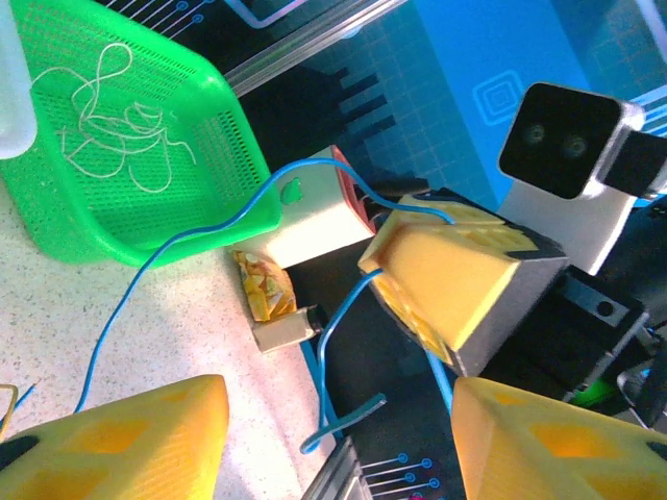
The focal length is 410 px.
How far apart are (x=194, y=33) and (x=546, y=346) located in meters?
0.724

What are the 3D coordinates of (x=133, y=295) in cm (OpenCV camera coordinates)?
(-21.4, 4.9, 43.3)

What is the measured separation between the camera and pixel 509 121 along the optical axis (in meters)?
0.672

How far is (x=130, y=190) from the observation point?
0.479 meters

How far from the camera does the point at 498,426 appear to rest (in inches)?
2.72

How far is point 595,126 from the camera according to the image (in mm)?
158

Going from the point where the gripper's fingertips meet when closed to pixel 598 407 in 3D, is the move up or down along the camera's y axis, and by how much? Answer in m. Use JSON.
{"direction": "down", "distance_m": 0.055}

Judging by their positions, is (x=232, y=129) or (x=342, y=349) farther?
(x=342, y=349)

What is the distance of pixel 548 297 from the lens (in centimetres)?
16.8

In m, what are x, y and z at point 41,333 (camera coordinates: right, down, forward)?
(-0.241, 0.069, 0.330)

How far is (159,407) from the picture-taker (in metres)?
0.074

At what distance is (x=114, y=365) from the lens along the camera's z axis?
1.249 feet

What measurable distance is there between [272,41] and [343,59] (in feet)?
0.454

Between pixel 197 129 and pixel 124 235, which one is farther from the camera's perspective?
pixel 197 129

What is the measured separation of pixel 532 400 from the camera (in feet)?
0.253

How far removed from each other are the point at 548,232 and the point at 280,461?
50.8 centimetres

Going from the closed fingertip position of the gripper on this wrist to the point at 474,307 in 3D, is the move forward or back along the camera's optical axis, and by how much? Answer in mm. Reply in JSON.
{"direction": "forward", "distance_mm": 29}

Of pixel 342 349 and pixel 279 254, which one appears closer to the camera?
pixel 279 254

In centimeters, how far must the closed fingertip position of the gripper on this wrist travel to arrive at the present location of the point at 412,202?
8.2

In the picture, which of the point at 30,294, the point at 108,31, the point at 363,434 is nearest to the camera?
the point at 30,294

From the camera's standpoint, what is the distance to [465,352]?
0.431 ft

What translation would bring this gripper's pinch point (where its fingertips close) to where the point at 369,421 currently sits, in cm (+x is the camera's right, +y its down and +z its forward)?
(6.7, 28.9, 66.7)

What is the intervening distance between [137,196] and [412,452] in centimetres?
62.9

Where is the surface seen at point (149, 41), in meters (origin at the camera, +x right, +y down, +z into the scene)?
(-0.214, -0.242, 0.467)

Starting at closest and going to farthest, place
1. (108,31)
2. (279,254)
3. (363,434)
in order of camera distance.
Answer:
(108,31)
(279,254)
(363,434)

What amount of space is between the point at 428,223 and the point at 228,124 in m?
0.564

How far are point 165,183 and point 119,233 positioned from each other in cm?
12.0
